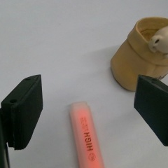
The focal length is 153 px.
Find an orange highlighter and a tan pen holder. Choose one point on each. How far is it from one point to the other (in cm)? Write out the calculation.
Orange highlighter: pixel (87, 138), depth ~ 16.6 cm
Tan pen holder: pixel (147, 58), depth ~ 17.3 cm
Gap in the image plane ~ 11.2 cm
Depth gap = 17.3 - 16.6 = 0.7 cm
Distance = sqrt(gap in the image plane**2 + depth gap**2) = sqrt(11.2**2 + 0.7**2) = 11.2 cm
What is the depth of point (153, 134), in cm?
19.1
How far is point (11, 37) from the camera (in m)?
0.252
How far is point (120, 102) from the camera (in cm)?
21.0
